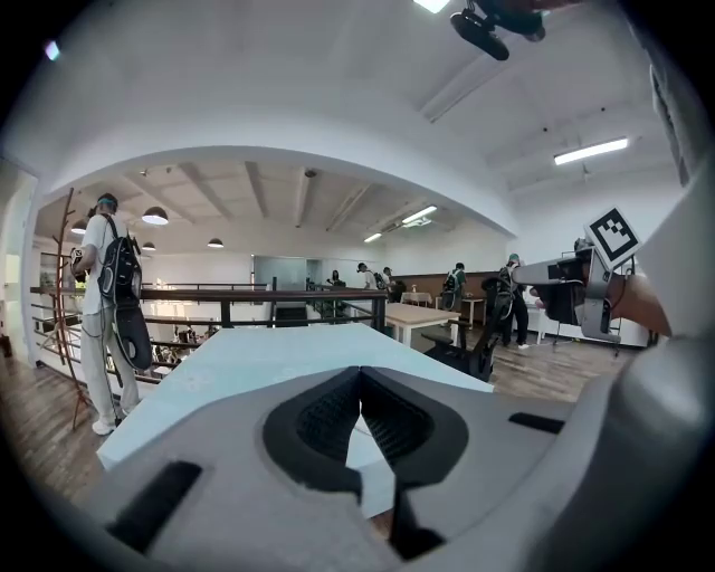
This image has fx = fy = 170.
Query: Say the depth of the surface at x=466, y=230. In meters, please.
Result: Somewhere near 4.091 m.
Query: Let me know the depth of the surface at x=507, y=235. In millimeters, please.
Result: Around 2701 mm.
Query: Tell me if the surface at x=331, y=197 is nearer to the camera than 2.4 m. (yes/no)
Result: No
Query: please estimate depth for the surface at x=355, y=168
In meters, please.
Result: Estimated at 1.377 m.
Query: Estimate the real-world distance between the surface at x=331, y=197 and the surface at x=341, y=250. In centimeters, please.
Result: The distance is about 187.9 cm.
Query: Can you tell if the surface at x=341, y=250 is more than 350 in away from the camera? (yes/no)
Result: No
